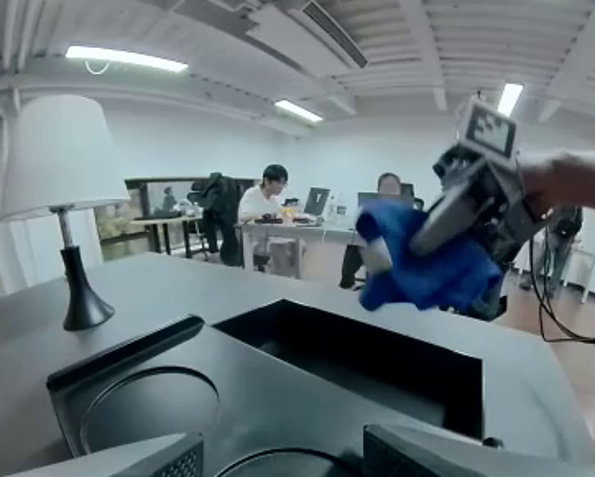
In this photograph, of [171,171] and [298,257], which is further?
[171,171]

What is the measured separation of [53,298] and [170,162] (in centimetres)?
382.7

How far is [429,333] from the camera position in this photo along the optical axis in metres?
0.352

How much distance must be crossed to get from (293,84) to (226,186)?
8.476 feet

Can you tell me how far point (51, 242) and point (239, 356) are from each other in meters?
3.633

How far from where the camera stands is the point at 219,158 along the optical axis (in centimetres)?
443.0

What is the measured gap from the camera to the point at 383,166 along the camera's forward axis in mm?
4643

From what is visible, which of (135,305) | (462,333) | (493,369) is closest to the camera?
(493,369)

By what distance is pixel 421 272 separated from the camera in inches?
9.89

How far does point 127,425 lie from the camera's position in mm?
92

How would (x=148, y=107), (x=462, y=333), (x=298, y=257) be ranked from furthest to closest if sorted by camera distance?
(x=148, y=107) → (x=298, y=257) → (x=462, y=333)

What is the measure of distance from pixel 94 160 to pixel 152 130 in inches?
156.25

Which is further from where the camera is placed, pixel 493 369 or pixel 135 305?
pixel 135 305

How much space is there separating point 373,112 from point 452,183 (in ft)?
16.991

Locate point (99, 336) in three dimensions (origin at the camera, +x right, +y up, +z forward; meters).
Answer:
(-0.311, -0.135, 0.299)

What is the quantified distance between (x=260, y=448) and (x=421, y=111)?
5.377 metres

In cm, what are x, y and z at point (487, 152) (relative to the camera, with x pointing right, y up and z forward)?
(19.1, 9.8, 22.8)

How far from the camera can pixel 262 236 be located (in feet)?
5.874

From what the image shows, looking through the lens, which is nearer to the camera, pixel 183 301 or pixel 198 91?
pixel 183 301

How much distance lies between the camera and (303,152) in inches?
210.97

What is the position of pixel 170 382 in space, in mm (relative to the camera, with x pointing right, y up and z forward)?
(-83, -89, 129)

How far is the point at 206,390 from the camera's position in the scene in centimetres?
12.5

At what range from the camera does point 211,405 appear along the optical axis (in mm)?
114
